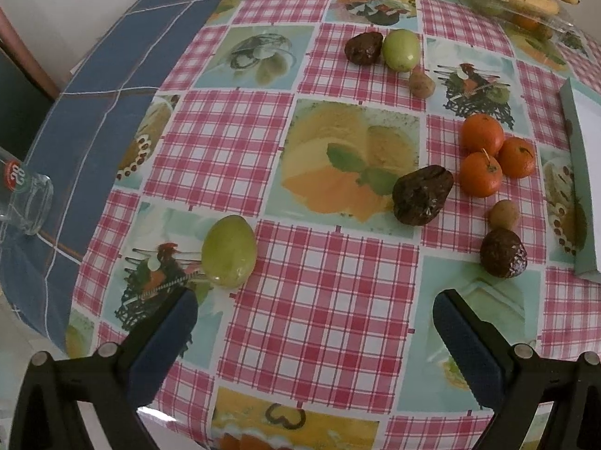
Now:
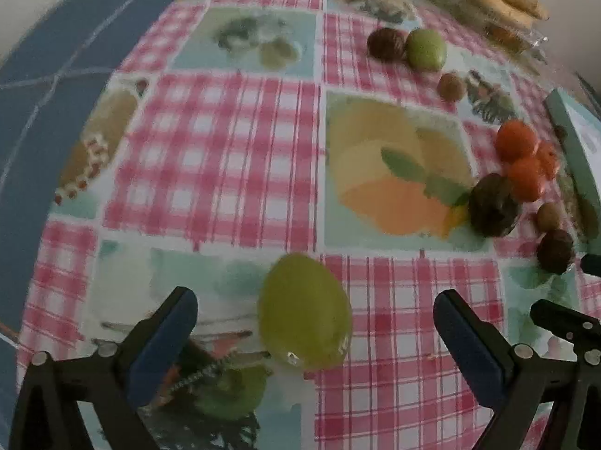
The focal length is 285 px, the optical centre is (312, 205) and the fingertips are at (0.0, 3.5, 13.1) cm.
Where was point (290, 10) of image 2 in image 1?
[293, 24]
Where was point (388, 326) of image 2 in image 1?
[295, 277]
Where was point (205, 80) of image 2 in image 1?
[215, 96]
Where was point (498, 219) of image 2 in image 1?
[407, 208]
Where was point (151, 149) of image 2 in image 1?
[175, 147]
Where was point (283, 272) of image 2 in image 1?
[217, 226]
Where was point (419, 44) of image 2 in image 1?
[389, 47]
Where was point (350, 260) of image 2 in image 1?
[279, 225]
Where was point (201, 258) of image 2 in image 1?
[191, 216]
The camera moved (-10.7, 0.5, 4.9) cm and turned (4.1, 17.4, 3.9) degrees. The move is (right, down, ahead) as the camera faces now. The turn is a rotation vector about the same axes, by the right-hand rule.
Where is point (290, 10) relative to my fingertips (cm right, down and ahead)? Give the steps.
Match in image 1: (293, 24)
Lens distortion: noticeable, but triangulation still works here
Corrected for the turn = (293, 24) rotated by (-4.1, -17.4, -3.9) degrees = (192, 44)
Disparity in x = 192 − 290 = -98 px
Pixels from centre = 192 − 312 = -120 px
Depth = (focal length × move right − pixels from centre × move ahead) ÷ disparity = (285 × (-10.7) − (-120) × 4.9) ÷ (-98) = (-3049.5 − (-588)) ÷ (-98) = -2461.5 ÷ (-98) = 25.1 cm
Right of the camera ≈ -2.4 cm
Down from the camera ≈ -20.9 cm
From the fingertips = (right, down, depth) − fingertips = (-2.4, -20.9, 25.1) − (0.0, 3.5, 13.1) = (-2.4, -24.4, 12.0) cm
Between the fingers? no
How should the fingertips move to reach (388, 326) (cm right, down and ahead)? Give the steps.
Match in image 1: (295, 277)
Lens distortion: noticeable, but triangulation still works here
Corrected for the turn = (295, 277) rotated by (-4.1, -17.4, -3.9) degrees = (209, 309)
Disparity in x = 209 − 388 = -179 px
Pixels from centre = 209 − 312 = -103 px
Depth = (focal length × move right − pixels from centre × move ahead) ÷ disparity = (285 × (-10.7) − (-103) × 4.9) ÷ (-179) = (-3049.5 − (-504.7)) ÷ (-179) = -2544.8 ÷ (-179) = 14.2 cm
Right of the camera ≈ 4.1 cm
Down from the camera ≈ 6.6 cm
From the fingertips = (right, down, depth) − fingertips = (4.1, 6.6, 14.2) − (0.0, 3.5, 13.1) = (4.1, 3.1, 1.1) cm
Between the fingers? no
